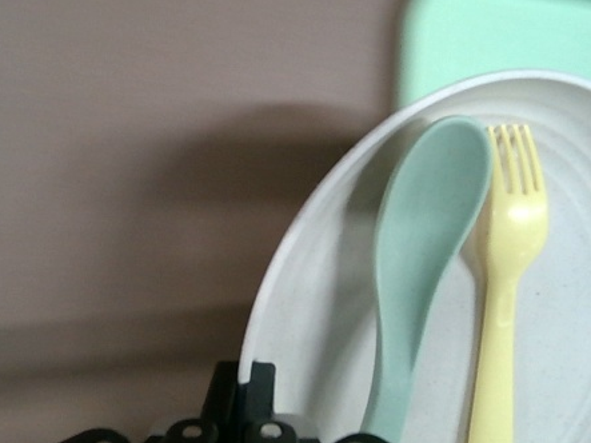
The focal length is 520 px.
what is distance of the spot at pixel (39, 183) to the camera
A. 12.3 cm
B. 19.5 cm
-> B
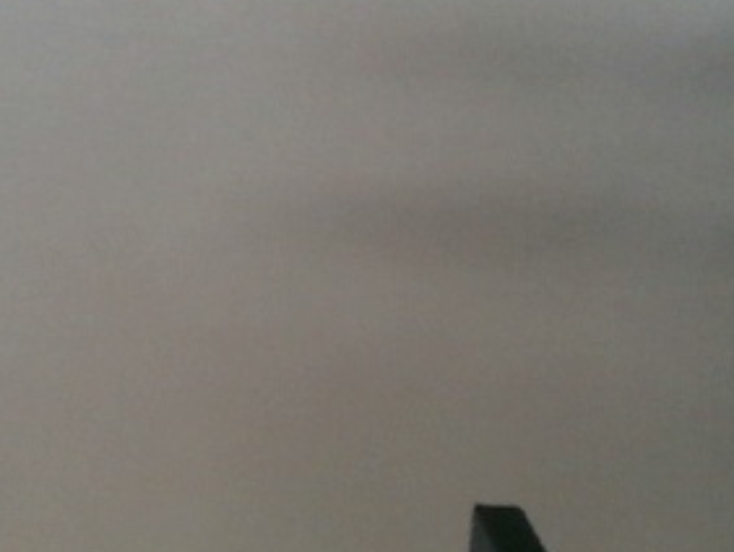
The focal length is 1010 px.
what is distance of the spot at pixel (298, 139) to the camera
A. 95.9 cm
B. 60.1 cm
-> B
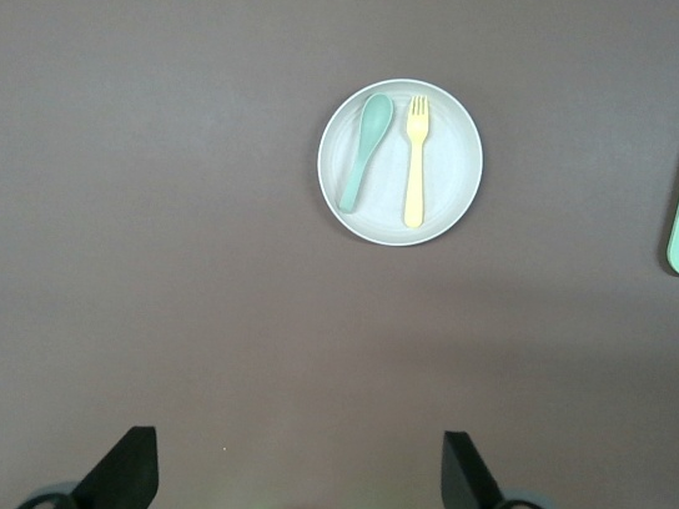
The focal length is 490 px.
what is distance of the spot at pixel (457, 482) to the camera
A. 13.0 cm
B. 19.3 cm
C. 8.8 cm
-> A
